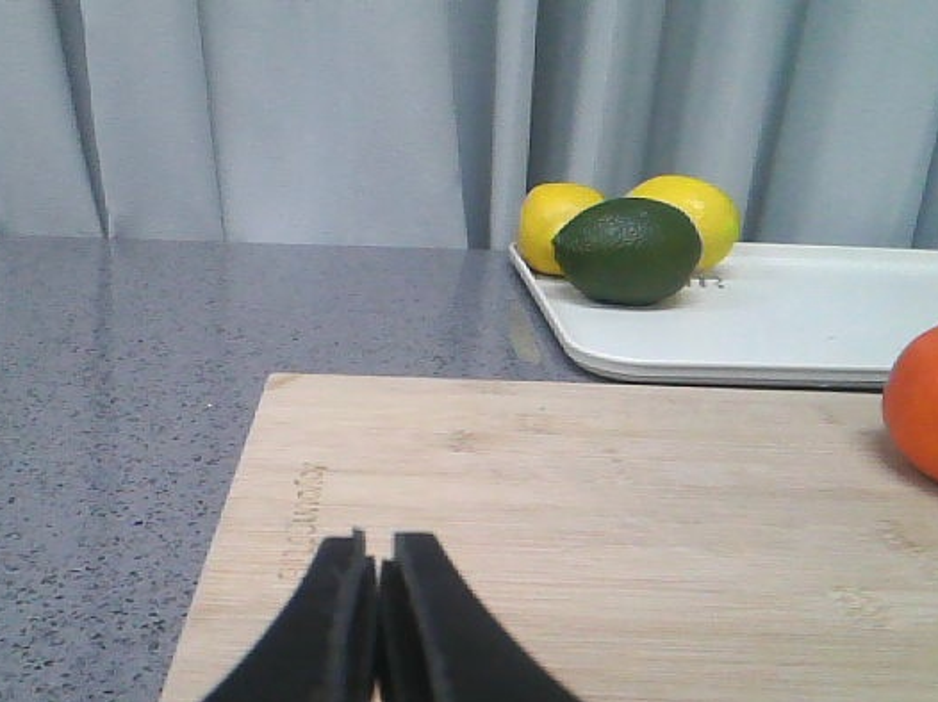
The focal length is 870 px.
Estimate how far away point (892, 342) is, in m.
0.494
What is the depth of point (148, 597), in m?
0.258
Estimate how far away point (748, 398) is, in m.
0.378
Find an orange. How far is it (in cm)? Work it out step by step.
Position in the image: (921, 401)
Endpoints: (914, 339), (914, 467)
Span in pixels = 467 − 339 = 128 px
True span ≈ 4.8 cm
Distance from the camera = focal length × true span / span in pixels = 870 × 4.8 / 128 = 32.6 cm
